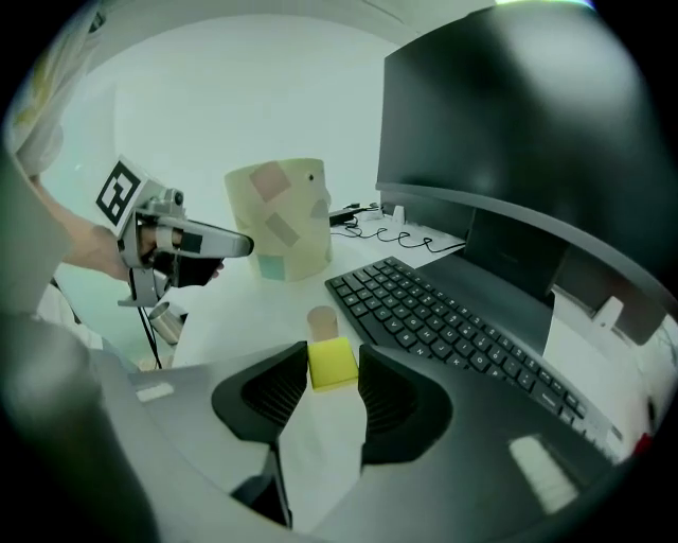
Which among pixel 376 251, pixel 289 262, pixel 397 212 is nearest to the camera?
pixel 289 262

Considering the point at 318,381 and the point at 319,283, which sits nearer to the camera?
the point at 318,381

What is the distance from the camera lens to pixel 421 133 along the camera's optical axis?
0.195 meters

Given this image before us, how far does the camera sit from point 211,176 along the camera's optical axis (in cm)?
47.5

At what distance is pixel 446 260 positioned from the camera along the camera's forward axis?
10.46 inches

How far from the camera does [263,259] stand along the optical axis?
242 millimetres

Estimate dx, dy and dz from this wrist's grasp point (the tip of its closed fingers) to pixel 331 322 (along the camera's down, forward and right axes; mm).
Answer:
(0, 41, 0)

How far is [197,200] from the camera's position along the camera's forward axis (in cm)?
49.5

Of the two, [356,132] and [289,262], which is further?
[356,132]

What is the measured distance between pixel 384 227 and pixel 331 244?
0.238 m

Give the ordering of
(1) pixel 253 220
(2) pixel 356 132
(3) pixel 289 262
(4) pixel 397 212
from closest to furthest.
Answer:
(1) pixel 253 220, (3) pixel 289 262, (4) pixel 397 212, (2) pixel 356 132

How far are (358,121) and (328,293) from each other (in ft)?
2.420

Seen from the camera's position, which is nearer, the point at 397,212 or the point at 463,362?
the point at 463,362

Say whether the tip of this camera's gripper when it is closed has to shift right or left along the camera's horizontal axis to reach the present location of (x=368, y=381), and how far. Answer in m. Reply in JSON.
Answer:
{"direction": "right", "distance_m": 0.025}

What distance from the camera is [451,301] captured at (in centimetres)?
16.5

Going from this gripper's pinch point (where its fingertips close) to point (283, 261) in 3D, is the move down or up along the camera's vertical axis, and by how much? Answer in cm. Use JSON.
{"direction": "up", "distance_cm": 6.3}

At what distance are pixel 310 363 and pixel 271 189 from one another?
20.5 cm

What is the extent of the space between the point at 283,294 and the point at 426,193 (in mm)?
277

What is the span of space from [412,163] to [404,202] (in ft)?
0.819

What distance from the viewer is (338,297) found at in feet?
0.674

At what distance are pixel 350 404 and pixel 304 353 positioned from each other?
6.5 cm

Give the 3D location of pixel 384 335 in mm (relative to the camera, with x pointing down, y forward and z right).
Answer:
(66, 146, 45)

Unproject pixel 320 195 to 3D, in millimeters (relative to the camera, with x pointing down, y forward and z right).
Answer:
(-114, 239, -28)

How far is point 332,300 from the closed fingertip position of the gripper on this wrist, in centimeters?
11.2

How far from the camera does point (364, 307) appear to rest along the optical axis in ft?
0.594

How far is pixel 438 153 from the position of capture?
7.23 inches

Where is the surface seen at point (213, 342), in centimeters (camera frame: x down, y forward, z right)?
(9.6, 16.5, -16.1)
